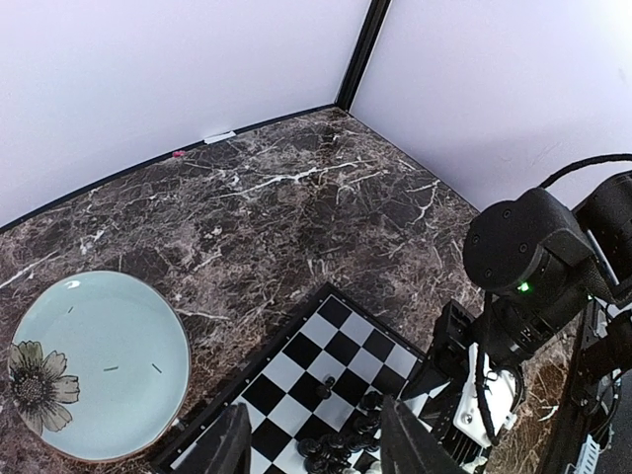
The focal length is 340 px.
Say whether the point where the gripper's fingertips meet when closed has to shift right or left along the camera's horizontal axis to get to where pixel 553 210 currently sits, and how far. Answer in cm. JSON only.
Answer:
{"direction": "right", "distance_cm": 13.4}

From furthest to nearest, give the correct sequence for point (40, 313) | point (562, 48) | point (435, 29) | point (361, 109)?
point (361, 109), point (435, 29), point (562, 48), point (40, 313)

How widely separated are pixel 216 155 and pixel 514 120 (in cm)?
56.7

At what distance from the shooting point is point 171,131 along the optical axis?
1.683 feet

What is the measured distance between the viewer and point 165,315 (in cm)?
32.0

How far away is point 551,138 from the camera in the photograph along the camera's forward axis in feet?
1.691

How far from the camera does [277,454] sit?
26.2 cm

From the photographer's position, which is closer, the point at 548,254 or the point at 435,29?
the point at 548,254

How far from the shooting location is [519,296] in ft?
0.569

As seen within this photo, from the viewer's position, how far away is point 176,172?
1.585 feet

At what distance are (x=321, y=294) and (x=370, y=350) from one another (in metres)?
0.085

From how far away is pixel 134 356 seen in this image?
0.957 ft

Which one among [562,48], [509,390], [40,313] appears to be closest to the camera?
[509,390]

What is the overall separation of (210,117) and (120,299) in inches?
14.41

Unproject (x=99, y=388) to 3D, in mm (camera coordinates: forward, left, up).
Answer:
(260, 199, -143)

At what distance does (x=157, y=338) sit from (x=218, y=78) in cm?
41.7

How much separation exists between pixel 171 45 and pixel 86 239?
29.0 cm

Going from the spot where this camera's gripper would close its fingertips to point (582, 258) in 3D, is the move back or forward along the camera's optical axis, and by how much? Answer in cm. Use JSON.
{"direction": "forward", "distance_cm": 7.0}

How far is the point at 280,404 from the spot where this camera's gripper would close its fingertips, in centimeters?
22.9

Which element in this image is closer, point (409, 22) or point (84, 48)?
point (84, 48)

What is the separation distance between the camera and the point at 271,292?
394mm

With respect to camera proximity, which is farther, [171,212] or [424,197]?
[424,197]

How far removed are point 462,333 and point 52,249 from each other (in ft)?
1.508

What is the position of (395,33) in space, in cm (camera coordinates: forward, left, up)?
(65.0, -19.8, 46.1)

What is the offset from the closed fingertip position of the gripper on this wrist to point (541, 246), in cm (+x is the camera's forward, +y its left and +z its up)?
(6.3, -12.6, 5.0)

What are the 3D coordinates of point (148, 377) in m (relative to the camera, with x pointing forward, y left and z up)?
(0.284, 0.153, -0.134)

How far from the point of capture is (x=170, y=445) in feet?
0.809
